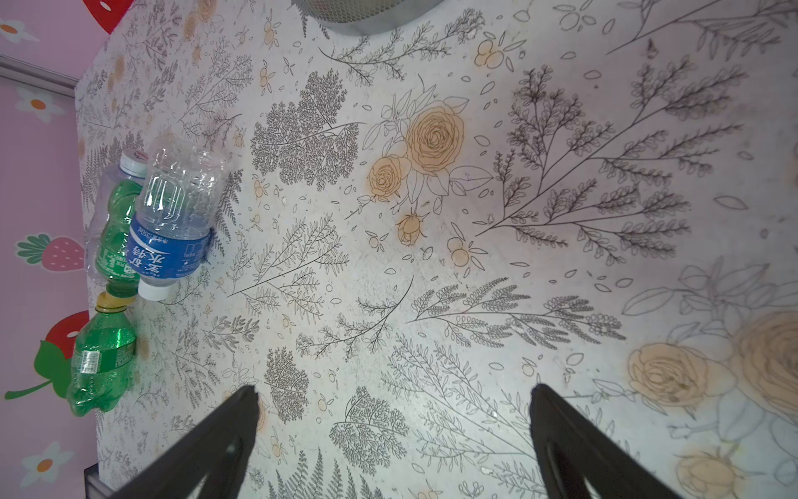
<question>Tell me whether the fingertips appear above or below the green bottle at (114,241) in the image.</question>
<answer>The fingertips appear below the green bottle at (114,241) in the image.</answer>
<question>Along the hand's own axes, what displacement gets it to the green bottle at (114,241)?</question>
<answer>Move the gripper 11.9 inches to the left, 1.9 inches down and 8.4 inches forward.</answer>
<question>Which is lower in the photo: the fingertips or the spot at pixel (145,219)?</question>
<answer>In the photo, the fingertips appear lower than the spot at pixel (145,219).</answer>
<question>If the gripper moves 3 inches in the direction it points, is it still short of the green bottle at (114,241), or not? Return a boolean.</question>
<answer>true</answer>
